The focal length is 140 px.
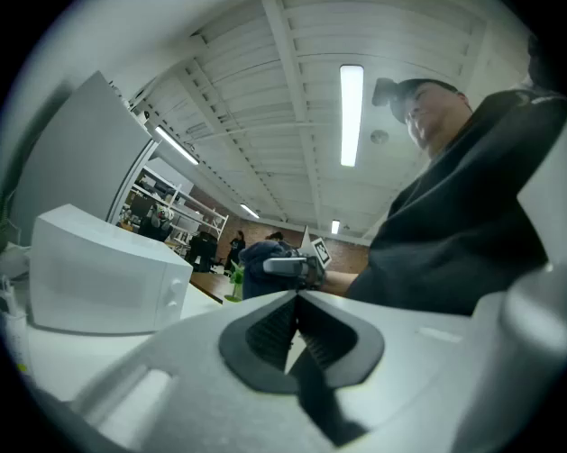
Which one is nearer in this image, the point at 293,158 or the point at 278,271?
the point at 278,271

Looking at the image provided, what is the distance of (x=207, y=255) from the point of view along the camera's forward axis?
2463 millimetres

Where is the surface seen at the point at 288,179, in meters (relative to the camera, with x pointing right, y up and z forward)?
(0.115, 1.036, 2.909)

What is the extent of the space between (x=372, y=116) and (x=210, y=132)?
2.561 m

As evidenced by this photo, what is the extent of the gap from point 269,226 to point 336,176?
302.0 centimetres

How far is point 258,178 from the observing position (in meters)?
3.131

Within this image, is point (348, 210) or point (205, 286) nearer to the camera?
point (205, 286)

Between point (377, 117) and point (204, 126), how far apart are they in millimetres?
2647

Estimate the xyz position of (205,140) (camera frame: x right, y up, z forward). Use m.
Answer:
(-1.578, 1.722, 2.295)

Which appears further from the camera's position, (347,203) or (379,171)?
(347,203)

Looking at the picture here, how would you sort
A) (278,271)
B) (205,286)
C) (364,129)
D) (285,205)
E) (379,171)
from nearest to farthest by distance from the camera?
1. (278,271)
2. (205,286)
3. (364,129)
4. (379,171)
5. (285,205)

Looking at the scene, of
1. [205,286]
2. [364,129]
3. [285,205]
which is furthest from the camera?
[285,205]

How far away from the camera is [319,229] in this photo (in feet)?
15.172

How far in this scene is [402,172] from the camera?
1593 mm

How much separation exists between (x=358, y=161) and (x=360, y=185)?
623mm

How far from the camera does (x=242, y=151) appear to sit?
2.417 m

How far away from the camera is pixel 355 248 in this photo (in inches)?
163.43

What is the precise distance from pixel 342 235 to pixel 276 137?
370.7cm

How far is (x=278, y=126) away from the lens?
144.5cm

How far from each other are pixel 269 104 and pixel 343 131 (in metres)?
1.022

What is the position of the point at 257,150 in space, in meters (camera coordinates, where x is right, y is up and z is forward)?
(-0.487, 1.387, 2.293)

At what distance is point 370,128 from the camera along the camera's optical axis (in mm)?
1229

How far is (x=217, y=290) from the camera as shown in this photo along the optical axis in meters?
0.941
